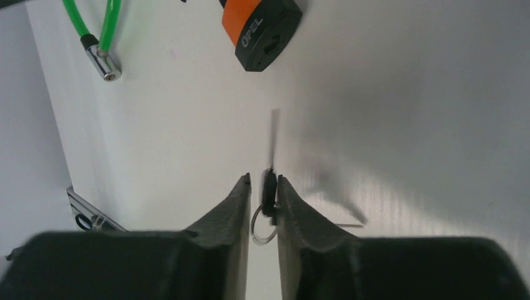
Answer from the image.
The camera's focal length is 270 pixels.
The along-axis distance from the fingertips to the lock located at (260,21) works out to 2.6 in.
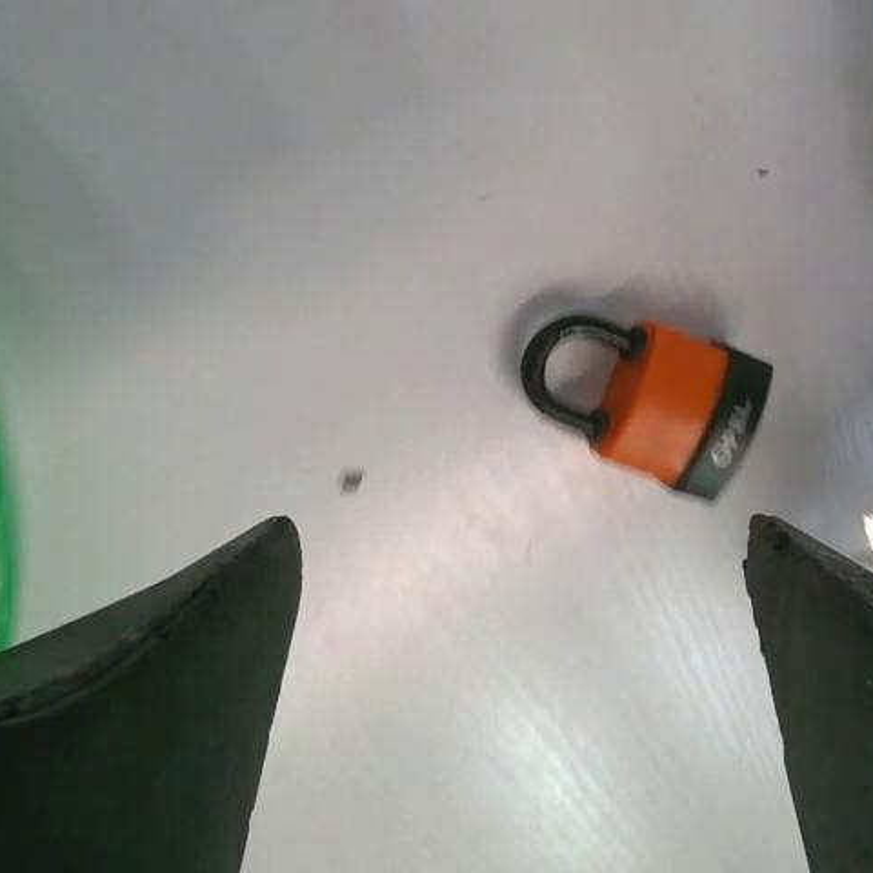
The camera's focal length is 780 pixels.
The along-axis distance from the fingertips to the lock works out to 2.4 in.
